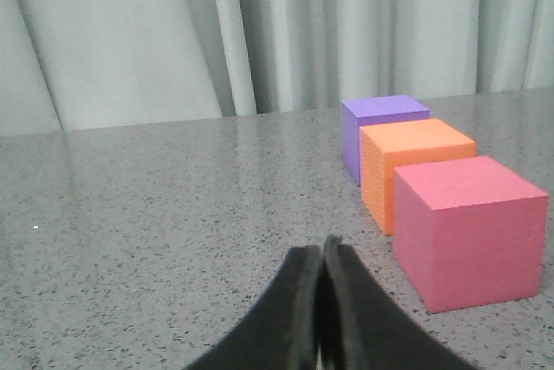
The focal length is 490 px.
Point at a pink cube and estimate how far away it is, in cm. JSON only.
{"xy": [470, 220], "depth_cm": 23.5}
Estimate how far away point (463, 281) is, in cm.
24.6
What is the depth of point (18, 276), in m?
0.306
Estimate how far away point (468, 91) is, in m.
0.681
